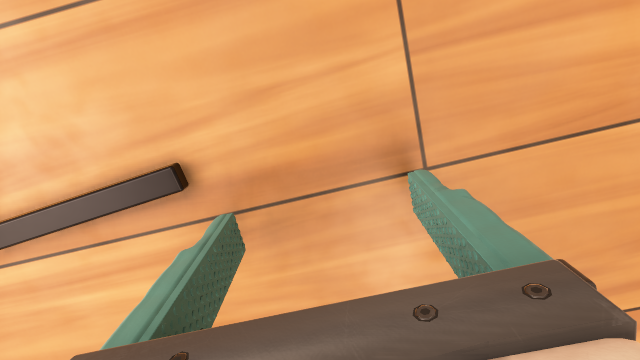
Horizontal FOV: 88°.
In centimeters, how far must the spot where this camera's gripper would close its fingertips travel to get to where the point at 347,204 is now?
2.5

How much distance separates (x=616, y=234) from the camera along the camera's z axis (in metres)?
0.210

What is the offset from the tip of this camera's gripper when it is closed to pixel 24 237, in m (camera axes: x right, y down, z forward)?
(-0.178, 0.016, 0.015)

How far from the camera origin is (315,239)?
8.34 inches

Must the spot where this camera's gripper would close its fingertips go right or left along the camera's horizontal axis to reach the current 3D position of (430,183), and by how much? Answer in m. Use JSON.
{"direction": "right", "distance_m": 0.049}

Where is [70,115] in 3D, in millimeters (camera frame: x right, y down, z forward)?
(-141, -36, 190)

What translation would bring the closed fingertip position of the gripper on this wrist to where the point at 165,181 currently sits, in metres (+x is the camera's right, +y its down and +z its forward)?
(-0.089, -0.017, 0.005)

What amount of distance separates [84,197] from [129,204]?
2.6 cm

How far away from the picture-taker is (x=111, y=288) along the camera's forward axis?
22.3 centimetres

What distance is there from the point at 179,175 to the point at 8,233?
111mm

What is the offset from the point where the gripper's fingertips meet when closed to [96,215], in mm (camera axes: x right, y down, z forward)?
(-132, 3, 11)

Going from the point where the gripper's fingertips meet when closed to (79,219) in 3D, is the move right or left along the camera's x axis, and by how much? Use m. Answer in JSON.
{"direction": "left", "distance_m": 0.143}

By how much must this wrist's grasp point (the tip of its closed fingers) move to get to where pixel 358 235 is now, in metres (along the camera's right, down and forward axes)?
(0.022, 0.017, 0.026)

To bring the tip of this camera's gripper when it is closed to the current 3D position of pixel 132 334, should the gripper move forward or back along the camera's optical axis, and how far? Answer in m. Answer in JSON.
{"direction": "back", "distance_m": 0.087}

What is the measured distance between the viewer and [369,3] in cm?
17.2

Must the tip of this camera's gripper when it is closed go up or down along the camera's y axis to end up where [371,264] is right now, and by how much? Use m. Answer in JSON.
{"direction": "down", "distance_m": 0.037}

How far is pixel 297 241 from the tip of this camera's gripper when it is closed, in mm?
38

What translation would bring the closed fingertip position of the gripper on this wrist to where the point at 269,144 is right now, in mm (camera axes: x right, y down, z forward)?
(-31, -38, 9)

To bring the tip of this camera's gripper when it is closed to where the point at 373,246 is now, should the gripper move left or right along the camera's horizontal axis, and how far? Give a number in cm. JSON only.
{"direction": "right", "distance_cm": 3.2}
